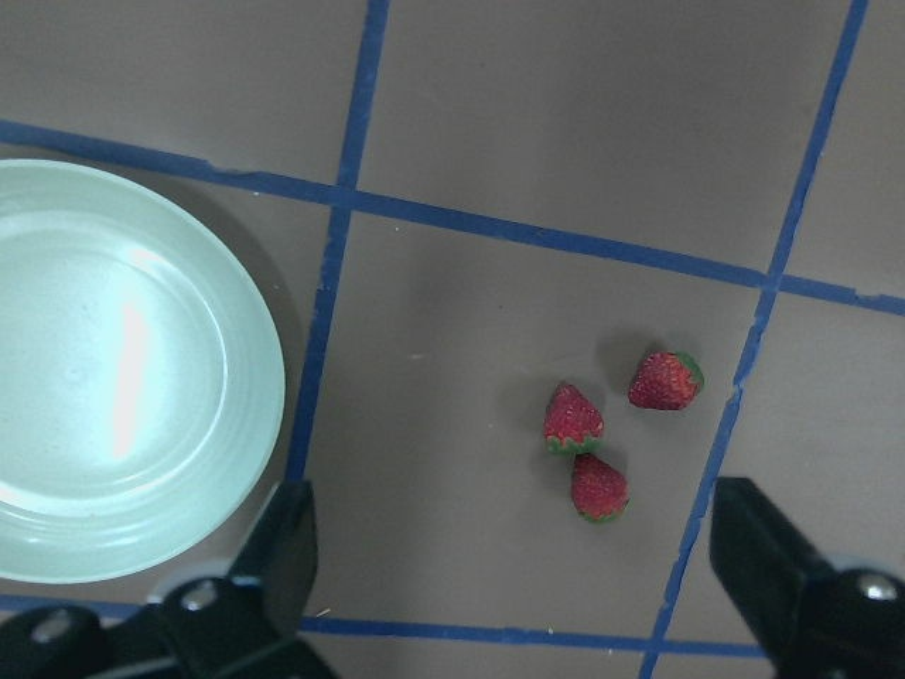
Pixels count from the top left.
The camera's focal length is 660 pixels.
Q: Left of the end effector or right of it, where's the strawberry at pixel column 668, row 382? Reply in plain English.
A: The strawberry at pixel column 668, row 382? right.
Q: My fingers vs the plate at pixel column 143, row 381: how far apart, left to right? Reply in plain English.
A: 16.7 centimeters to the left or so.
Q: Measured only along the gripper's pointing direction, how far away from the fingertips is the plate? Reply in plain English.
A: Still 15.2 centimeters.
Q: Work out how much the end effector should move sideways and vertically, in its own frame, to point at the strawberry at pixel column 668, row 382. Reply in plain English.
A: It's 9.0 centimeters to the right and 2.2 centimeters down in the gripper's frame.
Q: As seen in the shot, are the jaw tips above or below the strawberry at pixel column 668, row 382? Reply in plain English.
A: In the shot, the jaw tips are below the strawberry at pixel column 668, row 382.
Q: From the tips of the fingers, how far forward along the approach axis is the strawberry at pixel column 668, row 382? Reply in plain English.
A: Approx. 18.4 centimeters.
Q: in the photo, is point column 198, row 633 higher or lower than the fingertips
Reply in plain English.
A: In the photo, point column 198, row 633 appears lower than the fingertips.
